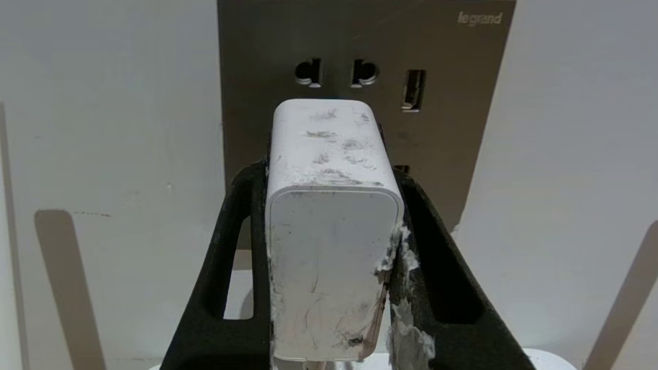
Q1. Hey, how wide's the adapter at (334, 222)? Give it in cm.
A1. About 2.5 cm.

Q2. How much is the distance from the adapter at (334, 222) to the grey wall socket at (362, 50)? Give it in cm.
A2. Somewhere around 6.4 cm.

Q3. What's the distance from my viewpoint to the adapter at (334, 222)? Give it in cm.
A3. About 8.6 cm from the camera.

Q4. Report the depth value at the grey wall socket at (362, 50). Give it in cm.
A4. The grey wall socket at (362, 50) sits about 12.9 cm away.

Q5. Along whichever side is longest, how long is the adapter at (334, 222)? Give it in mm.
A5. Probably 61 mm.

